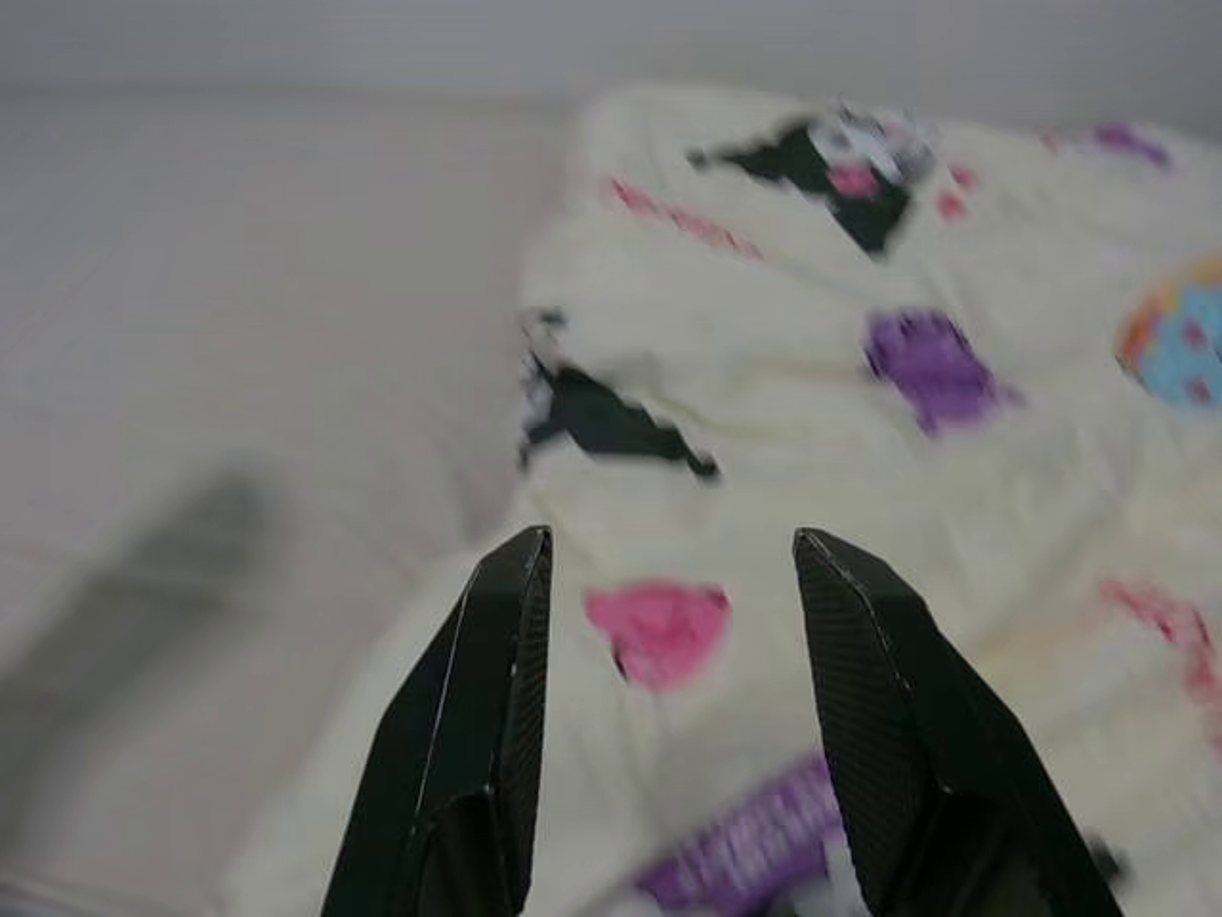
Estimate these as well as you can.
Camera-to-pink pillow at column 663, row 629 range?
0.37 meters

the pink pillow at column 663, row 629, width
0.05 meters

